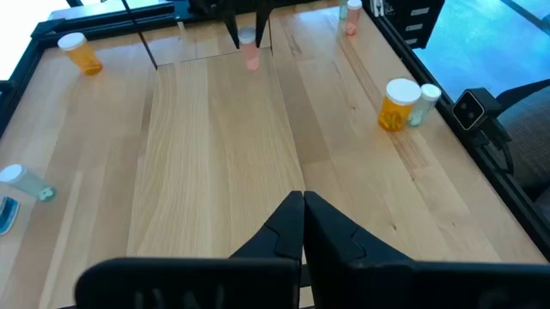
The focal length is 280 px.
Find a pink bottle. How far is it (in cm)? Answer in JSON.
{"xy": [247, 33], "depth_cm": 38.0}
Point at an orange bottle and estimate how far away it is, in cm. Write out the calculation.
Location: (73, 44)
Opposite edges: (73, 61), (89, 46)
Size in the image = sqrt((89 - 73)**2 + (61 - 46)**2) = 22 px
Actual size ~ 4.2 cm
Distance from the camera = focal length * actual size / size in the image = 280 * 4.2 / 22 = 53.5 cm
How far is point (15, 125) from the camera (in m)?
0.48
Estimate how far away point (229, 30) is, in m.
0.37
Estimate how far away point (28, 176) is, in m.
0.36
